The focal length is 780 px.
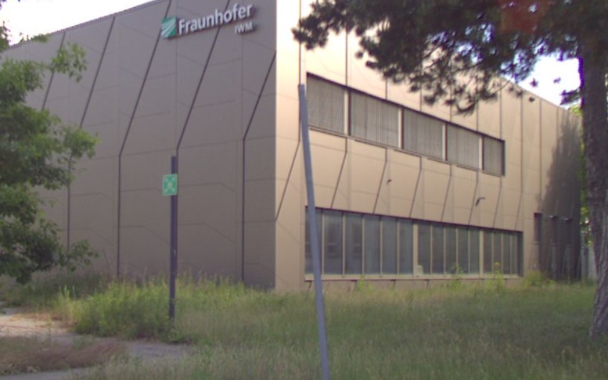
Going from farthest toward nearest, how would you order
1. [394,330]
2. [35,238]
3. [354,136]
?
[354,136], [394,330], [35,238]

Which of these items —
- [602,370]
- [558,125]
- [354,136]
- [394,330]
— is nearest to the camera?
[602,370]

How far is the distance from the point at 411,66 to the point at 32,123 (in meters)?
5.47

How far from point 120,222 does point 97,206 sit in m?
1.48

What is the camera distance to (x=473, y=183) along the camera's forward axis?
34.7 m

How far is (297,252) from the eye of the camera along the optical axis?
23450mm

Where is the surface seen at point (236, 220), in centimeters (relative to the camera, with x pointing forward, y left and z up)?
(2344, 206, -89)

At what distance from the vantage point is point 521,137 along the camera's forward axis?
3981 centimetres

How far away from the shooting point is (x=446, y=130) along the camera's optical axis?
32.8 meters

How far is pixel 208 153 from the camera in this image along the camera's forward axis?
79.6ft

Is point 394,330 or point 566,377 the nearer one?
point 566,377

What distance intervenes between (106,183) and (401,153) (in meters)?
10.8

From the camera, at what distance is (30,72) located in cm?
1068

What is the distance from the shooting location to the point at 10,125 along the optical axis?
11.4m

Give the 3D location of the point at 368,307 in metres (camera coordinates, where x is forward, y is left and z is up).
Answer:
(20.17, -1.60, -2.92)

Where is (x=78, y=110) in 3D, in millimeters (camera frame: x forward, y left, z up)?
(27881, 8235, 2840)

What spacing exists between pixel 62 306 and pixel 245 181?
6.84 m

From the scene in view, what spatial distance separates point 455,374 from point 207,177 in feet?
55.1

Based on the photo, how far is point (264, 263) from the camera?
894 inches

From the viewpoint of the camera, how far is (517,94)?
1000 cm

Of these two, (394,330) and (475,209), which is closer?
(394,330)

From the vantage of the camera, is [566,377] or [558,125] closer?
[566,377]

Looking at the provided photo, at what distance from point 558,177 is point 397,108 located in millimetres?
18047
